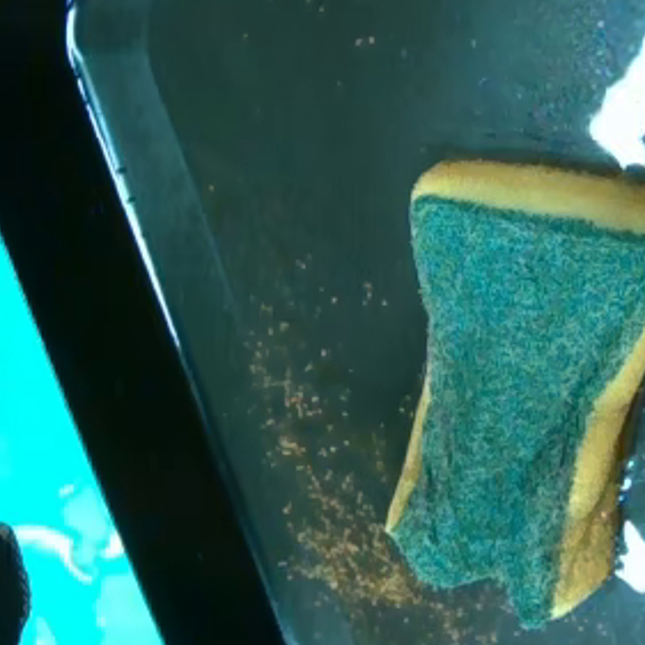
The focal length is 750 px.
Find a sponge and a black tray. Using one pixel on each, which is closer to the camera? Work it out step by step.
Sponge: at (552, 246), depth: about 13.5 cm
Black tray: at (143, 53), depth: about 19.7 cm
Comparison: 13.5 < 19.7
Answer: sponge
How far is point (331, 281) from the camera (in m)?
0.193
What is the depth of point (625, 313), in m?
0.136
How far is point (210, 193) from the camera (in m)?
0.201
